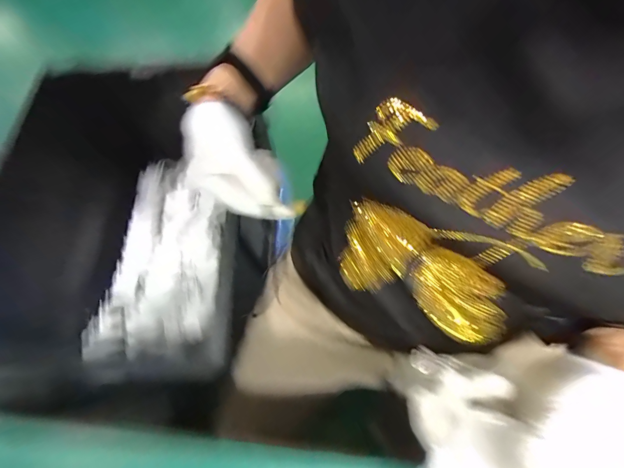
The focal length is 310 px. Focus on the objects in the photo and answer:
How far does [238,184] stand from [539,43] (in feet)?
0.769

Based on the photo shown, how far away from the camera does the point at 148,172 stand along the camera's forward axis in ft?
2.516

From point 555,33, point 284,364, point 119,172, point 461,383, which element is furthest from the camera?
point 119,172

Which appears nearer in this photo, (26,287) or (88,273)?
(26,287)

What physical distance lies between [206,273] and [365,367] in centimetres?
39.4

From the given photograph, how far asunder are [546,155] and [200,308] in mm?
652

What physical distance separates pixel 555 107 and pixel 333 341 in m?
0.379

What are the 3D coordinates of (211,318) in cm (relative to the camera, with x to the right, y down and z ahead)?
(-20.8, 17.4, 63.9)

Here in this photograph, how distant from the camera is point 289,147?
0.425 m

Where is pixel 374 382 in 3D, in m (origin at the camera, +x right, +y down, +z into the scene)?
(0.088, 0.209, 0.435)

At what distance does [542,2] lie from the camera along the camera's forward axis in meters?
0.131

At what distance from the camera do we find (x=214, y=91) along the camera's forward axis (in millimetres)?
299

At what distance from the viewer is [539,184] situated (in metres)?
0.164

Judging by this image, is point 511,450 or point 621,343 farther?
point 621,343

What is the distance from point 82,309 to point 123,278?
0.177m

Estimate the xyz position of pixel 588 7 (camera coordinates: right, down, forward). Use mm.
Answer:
(109, -90, 123)

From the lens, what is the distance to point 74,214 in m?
0.695

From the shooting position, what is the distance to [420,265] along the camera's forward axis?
0.243 m

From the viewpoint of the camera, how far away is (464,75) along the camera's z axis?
159mm

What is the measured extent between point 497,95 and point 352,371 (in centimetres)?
39.4

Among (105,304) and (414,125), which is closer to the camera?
(414,125)

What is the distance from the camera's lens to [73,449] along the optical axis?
42.3cm

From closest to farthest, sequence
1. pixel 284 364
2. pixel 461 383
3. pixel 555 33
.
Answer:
1. pixel 555 33
2. pixel 461 383
3. pixel 284 364
